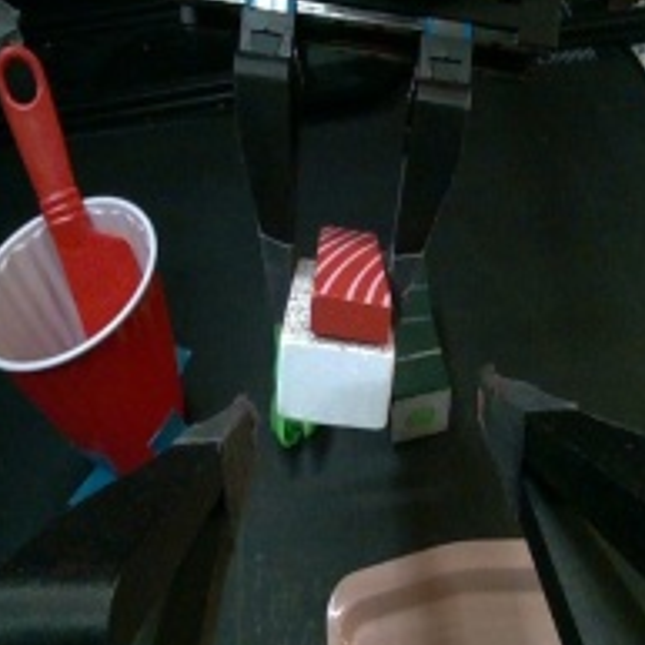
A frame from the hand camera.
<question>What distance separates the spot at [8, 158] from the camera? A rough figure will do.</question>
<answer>23 in</answer>
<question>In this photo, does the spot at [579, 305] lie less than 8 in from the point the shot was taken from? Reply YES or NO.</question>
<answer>NO</answer>
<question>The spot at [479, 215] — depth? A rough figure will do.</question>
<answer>18 in</answer>
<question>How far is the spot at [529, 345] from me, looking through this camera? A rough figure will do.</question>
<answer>15 in</answer>
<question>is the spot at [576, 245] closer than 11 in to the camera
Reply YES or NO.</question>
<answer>NO</answer>
